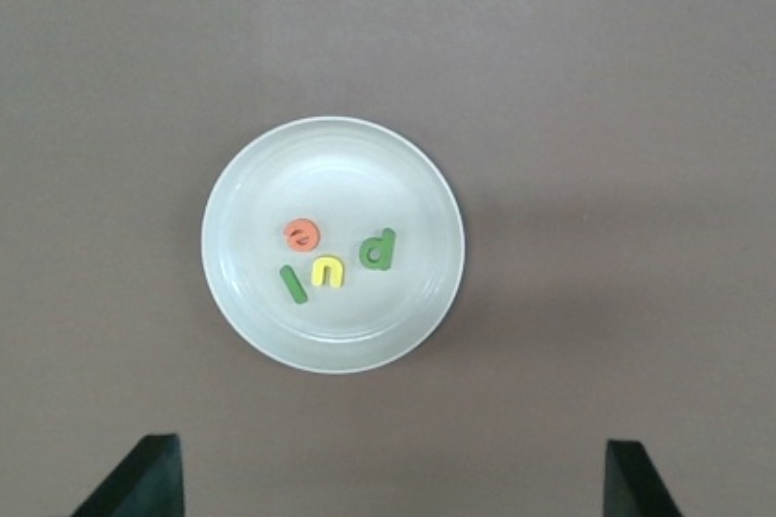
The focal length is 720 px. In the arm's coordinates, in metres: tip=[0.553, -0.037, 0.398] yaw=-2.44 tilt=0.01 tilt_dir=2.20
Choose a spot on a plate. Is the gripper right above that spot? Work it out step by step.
Plate: at (334, 223)
Spot straight below the gripper: (428, 208)
Offset right in the picture ≈ -0.074 m
Offset up in the picture ≈ -0.011 m
Picture right, in the arm's axes = (cos(yaw), sin(yaw)) = (cos(-2.44), sin(-2.44)) = (-0.764, -0.645)
Picture up, in the arm's axes = (-sin(yaw), cos(yaw)) = (0.645, -0.764)
Move = offset right * picture right + offset up * picture up = -0.074 * (-0.764, -0.645) + (-0.011) * (0.645, -0.764) = (0.049, 0.056) m
Goal = tip + move = (0.553, -0.037) + (0.049, 0.056) = (0.602, 0.019) m
Distance to move = sqrt(0.049^2 + 0.056^2) = 0.074 m
Lined up (within 0.02 m)? 0.074 >= 0.02, so no
